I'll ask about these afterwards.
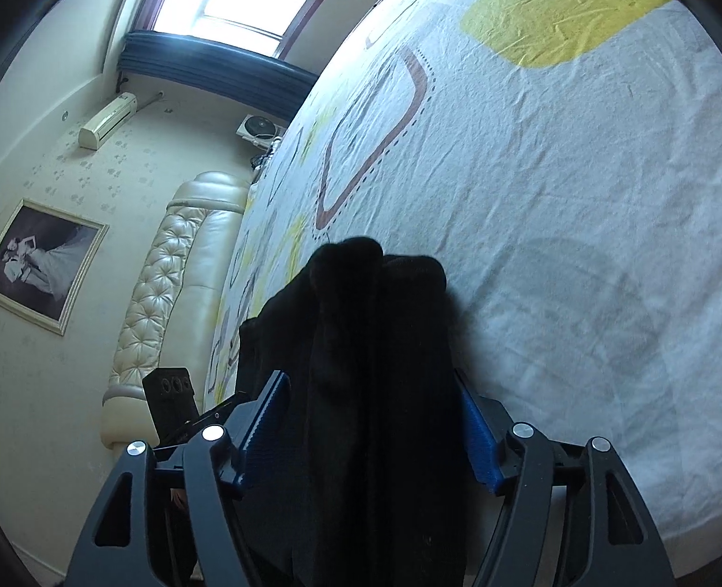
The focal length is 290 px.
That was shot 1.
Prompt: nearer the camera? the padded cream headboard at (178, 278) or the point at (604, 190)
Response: It looks like the point at (604, 190) is nearer.

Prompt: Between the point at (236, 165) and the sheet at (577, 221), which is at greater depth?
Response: That's the point at (236, 165).

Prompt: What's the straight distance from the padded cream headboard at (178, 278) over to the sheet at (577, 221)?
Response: Straight line: 1656 mm.

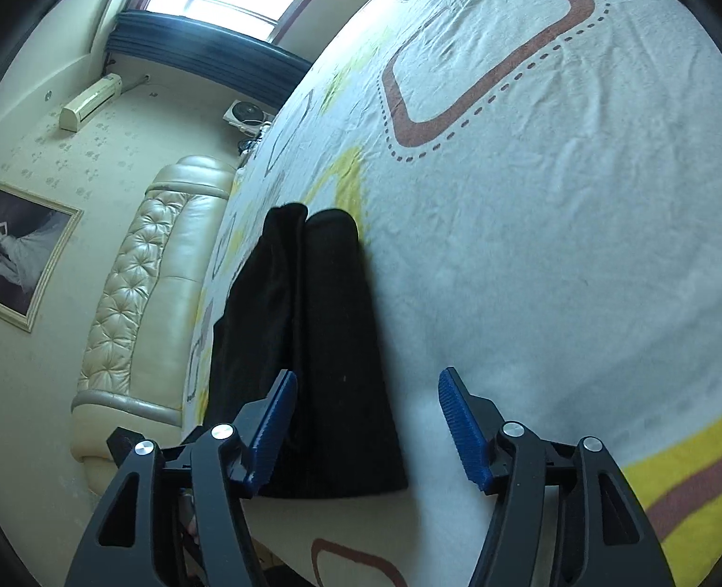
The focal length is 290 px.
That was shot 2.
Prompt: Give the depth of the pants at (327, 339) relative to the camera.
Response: I'd estimate 133 mm.

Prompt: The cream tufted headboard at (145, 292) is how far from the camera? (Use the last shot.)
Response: Looks like 1049 mm.

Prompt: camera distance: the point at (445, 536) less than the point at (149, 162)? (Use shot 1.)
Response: Yes

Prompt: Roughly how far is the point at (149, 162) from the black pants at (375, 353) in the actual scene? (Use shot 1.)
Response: I get 2733 mm.

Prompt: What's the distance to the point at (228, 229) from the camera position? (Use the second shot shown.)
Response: The depth is 1047 mm.

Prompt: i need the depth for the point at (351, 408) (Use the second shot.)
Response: Estimated at 117 mm.

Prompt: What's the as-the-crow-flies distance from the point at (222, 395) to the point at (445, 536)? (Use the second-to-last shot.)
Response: 796 mm

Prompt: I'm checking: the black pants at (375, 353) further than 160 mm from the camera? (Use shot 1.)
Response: No

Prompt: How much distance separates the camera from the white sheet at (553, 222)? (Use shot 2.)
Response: Estimated at 87 mm.

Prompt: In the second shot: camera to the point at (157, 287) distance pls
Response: The depth is 1083 mm.

